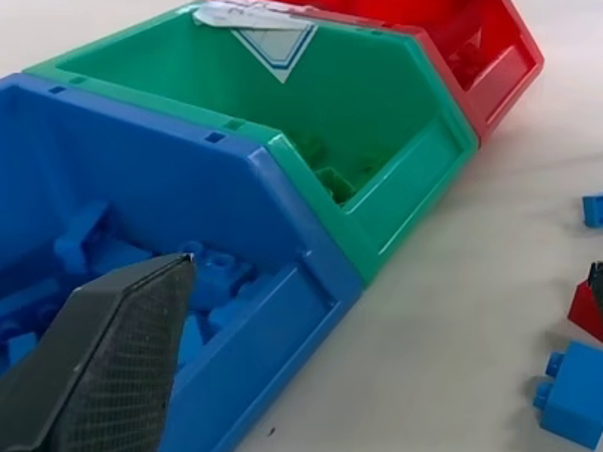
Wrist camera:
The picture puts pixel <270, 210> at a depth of 0.214 m.
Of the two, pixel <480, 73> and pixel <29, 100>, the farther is pixel <480, 73>.
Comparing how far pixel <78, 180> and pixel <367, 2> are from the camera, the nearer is pixel <78, 180>.
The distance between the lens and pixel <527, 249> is 0.276 m.
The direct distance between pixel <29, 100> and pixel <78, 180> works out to 0.039 m.
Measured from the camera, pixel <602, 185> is 0.313 m away.
